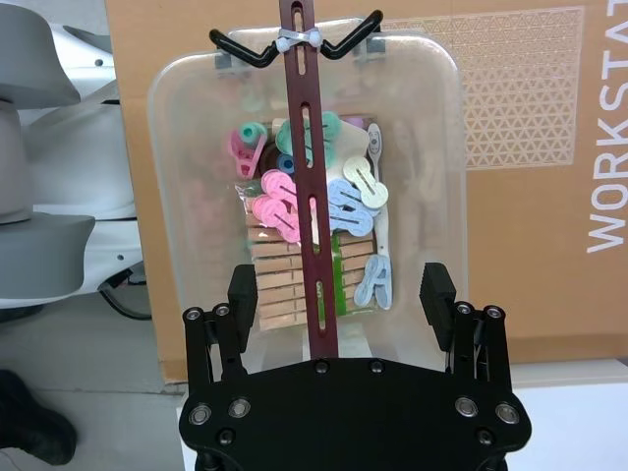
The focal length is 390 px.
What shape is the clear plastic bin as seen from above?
A rectangle with rounded corners
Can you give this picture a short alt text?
Gripper above a clear bin of colourful clothes pegs
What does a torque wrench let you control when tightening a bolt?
It lets you control how much turning force is applied to the bolt.
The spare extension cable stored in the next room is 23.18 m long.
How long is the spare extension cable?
23.18 m
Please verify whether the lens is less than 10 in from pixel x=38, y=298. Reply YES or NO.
NO
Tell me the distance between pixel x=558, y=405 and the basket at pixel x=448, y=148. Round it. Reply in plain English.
A string stretched from pixel x=558, y=405 to the basket at pixel x=448, y=148 would measure 13 in.
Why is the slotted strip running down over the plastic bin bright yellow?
The slotted strip isn't yellow; it's a dark reddish-brown.
